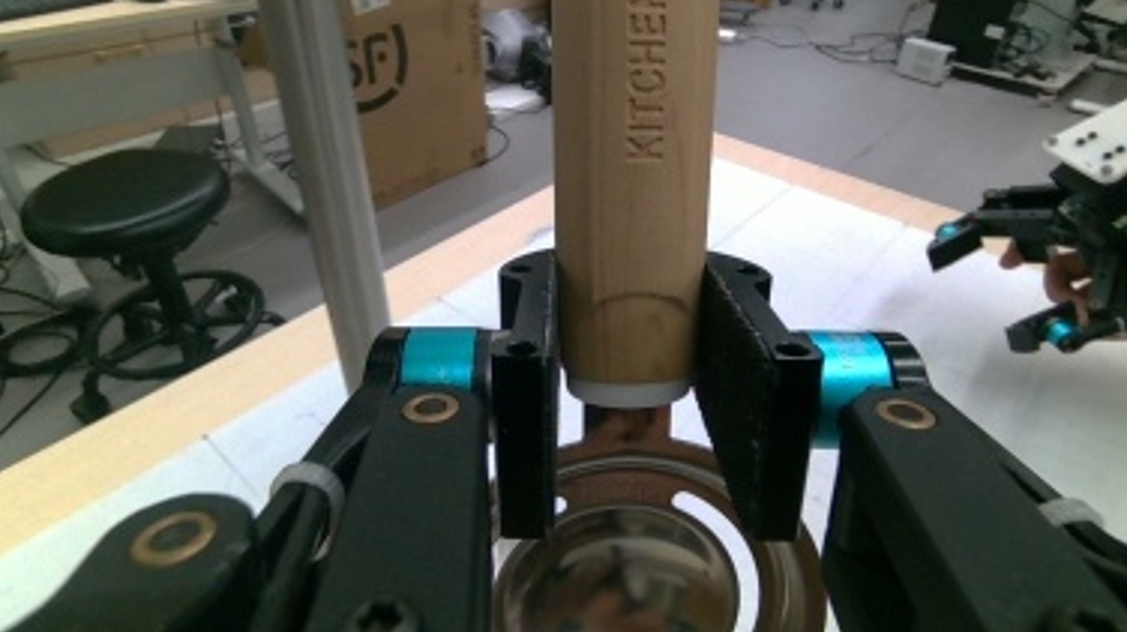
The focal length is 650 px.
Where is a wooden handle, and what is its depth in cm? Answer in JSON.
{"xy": [630, 142], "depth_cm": 9.0}
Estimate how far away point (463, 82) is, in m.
1.970
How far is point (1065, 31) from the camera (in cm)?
311.8
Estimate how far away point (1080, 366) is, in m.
0.502
